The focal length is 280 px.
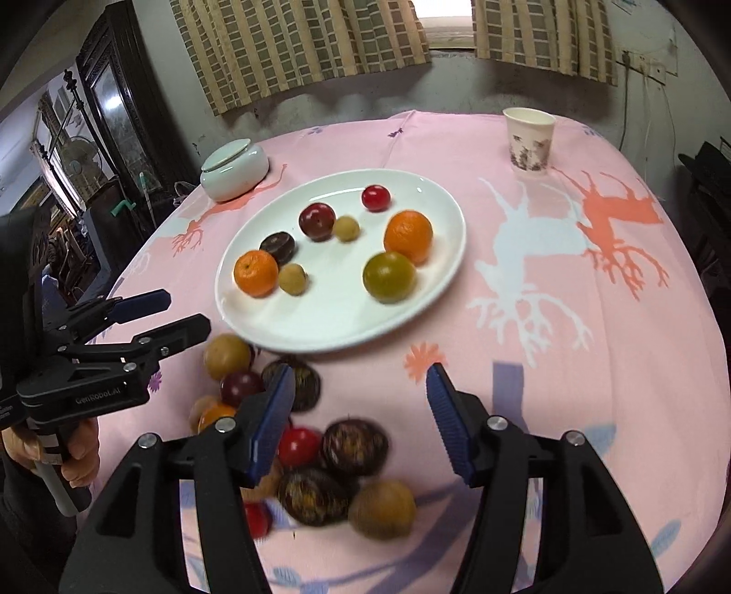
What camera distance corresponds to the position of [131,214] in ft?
4.162

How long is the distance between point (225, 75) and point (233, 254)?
3.538ft

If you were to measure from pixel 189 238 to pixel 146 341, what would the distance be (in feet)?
1.206

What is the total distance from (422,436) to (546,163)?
0.361 m

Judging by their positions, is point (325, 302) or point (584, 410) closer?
point (584, 410)

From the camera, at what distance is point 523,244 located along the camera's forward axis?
0.238m

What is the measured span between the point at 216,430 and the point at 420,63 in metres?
1.019

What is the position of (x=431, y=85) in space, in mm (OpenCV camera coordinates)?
(241, -736, 744)

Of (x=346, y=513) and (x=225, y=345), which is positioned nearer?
(x=346, y=513)

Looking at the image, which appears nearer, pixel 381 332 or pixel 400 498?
pixel 400 498

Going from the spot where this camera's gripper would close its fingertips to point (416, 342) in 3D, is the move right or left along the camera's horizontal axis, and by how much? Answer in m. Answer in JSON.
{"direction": "right", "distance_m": 0.041}

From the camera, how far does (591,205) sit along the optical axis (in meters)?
0.236

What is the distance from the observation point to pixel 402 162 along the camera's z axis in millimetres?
374

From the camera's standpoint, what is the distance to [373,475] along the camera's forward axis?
0.520 feet

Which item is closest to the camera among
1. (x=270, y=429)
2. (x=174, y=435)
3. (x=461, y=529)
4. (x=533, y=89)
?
(x=270, y=429)

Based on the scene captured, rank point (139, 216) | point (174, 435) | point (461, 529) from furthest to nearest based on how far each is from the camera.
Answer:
1. point (139, 216)
2. point (174, 435)
3. point (461, 529)

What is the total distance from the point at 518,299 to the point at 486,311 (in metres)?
0.031

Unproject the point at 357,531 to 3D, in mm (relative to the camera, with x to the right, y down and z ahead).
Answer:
(-2, 135, 122)

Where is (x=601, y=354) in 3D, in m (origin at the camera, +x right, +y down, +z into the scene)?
(0.183, 0.043, 0.153)

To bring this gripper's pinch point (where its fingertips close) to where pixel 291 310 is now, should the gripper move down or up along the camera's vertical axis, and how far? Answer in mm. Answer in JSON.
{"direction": "up", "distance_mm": 25}

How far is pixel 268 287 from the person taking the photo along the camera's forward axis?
26.5 centimetres

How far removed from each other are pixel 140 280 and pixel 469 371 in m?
0.507

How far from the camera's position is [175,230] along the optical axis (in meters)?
0.450

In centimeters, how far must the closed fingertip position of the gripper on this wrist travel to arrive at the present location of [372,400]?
7.3

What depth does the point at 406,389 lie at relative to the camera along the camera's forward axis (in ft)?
0.628

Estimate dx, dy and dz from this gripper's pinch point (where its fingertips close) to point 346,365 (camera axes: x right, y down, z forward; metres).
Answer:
(-0.013, 0.016, 0.085)

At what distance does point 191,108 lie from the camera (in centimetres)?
98.4
